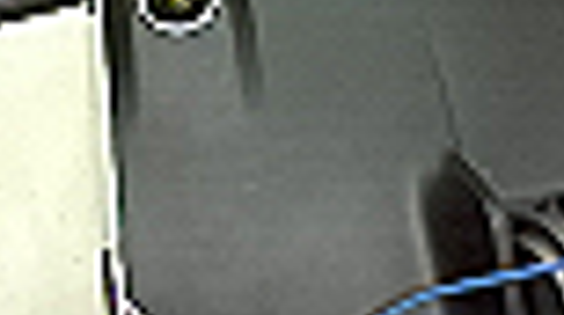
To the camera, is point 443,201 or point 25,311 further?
point 25,311

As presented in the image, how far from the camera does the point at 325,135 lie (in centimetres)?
44.6

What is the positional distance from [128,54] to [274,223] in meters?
0.15

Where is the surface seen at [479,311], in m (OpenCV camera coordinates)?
(0.121, 0.094, 0.408)

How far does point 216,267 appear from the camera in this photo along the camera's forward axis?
425 millimetres

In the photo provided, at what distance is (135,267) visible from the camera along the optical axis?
42.2cm

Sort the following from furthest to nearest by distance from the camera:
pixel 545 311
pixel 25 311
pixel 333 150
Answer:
pixel 25 311 > pixel 333 150 > pixel 545 311

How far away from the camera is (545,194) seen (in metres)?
0.48

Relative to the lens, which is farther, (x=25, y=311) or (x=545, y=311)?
(x=25, y=311)

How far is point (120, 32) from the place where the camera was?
0.45 metres

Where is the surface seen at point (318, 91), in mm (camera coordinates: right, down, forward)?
(25, -45, 453)

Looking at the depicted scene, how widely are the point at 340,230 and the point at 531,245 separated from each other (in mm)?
119

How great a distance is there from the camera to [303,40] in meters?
0.46

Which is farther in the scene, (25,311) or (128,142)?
(25,311)

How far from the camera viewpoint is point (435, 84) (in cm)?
45.8

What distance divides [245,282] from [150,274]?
0.06m

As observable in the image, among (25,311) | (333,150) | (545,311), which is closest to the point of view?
(545,311)

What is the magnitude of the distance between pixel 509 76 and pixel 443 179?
118mm

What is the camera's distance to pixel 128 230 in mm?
425

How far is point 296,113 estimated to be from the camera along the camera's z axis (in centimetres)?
44.9

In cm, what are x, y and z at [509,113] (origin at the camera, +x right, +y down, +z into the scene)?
(17.2, -3.3, 49.0)

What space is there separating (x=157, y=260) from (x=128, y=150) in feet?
0.23

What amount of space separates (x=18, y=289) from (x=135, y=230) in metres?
0.29
